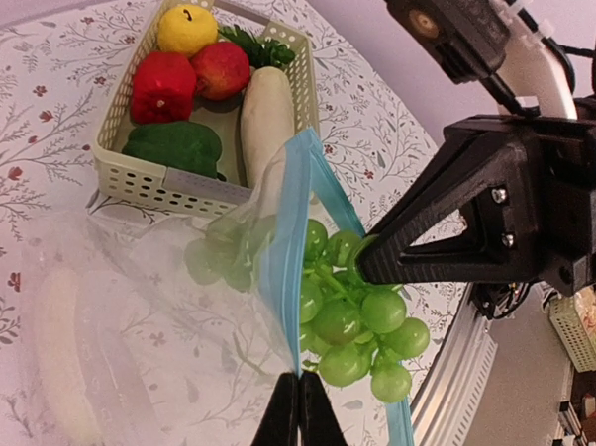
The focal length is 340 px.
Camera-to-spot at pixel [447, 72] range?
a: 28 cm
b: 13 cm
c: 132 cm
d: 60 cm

b: 13 cm

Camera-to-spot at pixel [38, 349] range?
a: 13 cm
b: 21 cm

b: 21 cm

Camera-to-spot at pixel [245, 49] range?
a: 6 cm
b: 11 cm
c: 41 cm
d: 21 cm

c: 41 cm

